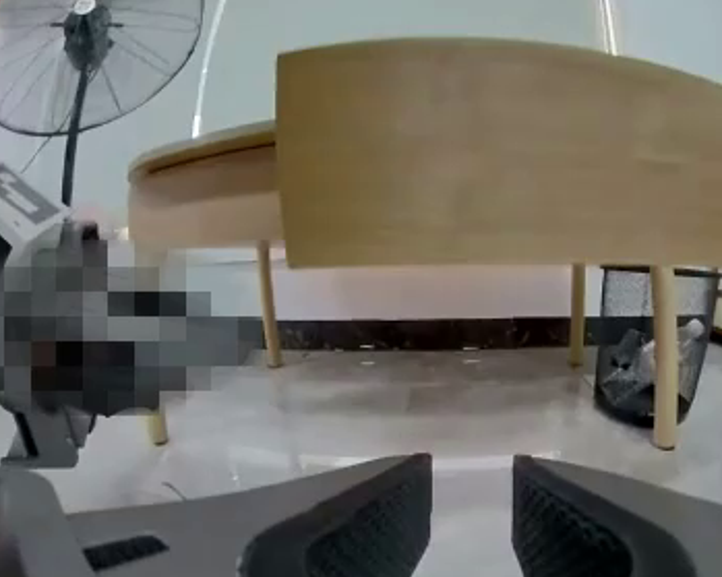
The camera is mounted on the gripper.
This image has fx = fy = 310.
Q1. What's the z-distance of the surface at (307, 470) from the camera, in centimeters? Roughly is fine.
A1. 45 cm

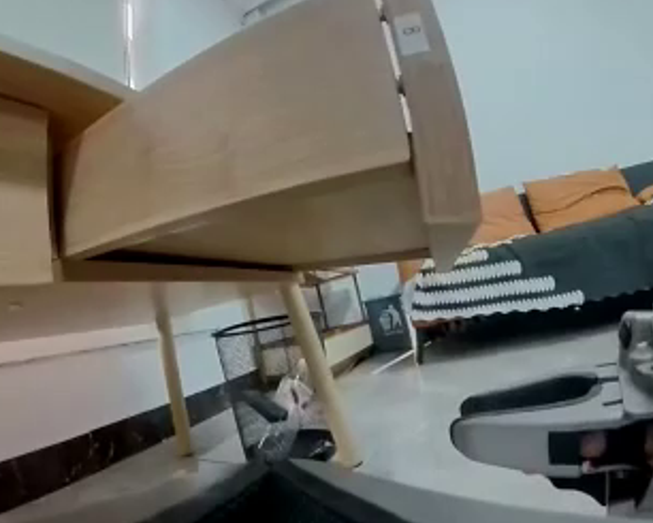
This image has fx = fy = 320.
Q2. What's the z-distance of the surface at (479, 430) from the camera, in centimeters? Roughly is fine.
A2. 17 cm

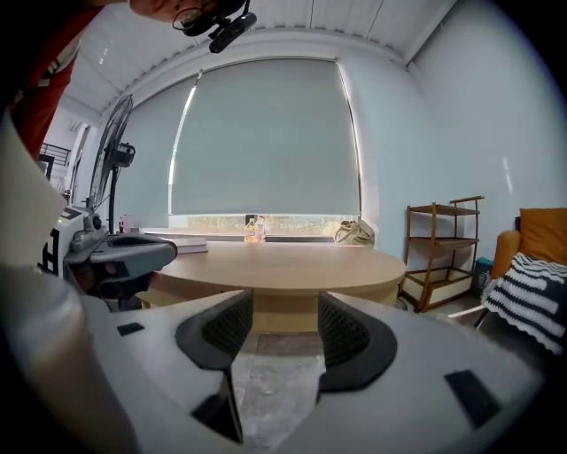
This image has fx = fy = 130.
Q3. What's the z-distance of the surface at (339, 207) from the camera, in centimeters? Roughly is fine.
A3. 103 cm

